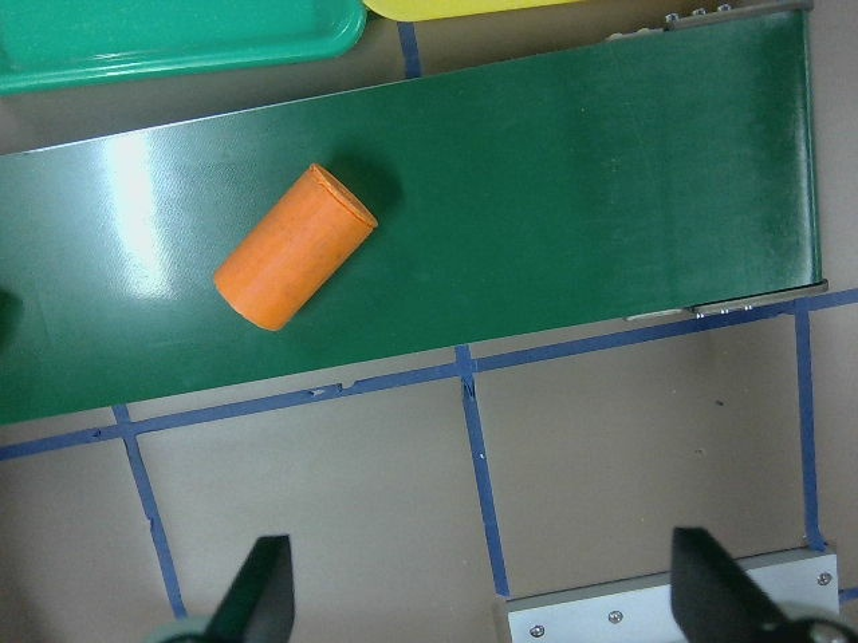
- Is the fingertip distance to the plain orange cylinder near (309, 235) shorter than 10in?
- yes
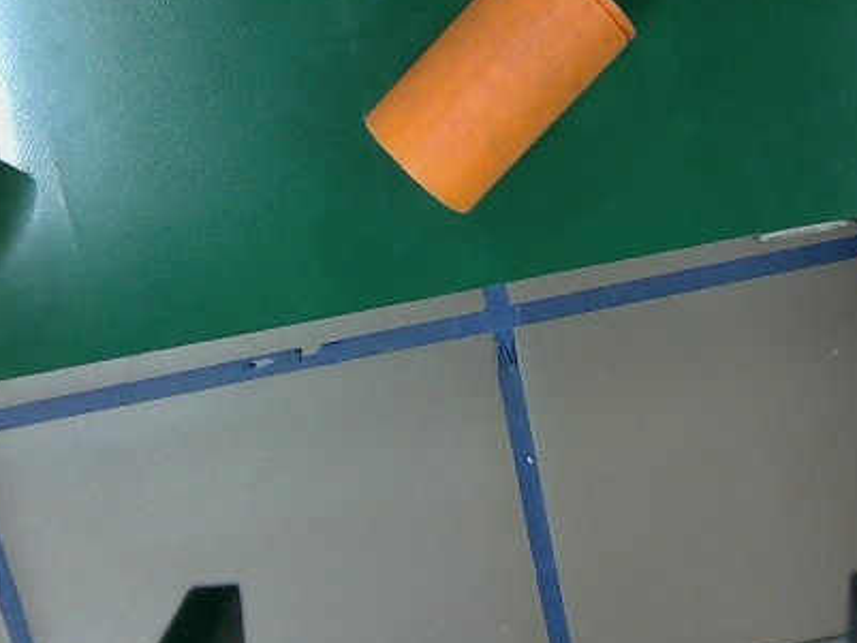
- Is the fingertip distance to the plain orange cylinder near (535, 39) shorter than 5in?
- no
